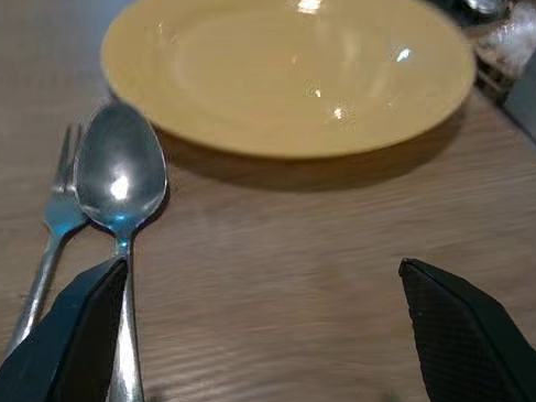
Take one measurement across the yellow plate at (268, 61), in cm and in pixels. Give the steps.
Real size ≈ 17.8 cm
Opposite edges: (101, 52), (474, 74)
Size in pixels = √((474 - 101)² + (74 - 52)²) = 374 px
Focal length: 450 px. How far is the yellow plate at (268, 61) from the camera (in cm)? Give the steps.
Depth = focal length · real size / size in pixels = 450 · 17.8 / 374 = 21.4 cm
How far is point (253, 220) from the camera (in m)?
0.165
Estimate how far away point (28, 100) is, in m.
0.219
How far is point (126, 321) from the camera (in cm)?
13.7
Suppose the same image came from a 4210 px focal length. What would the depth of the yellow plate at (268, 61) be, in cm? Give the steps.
Depth = focal length · real size / size in pixels = 4210 · 17.8 / 374 = 200.4 cm
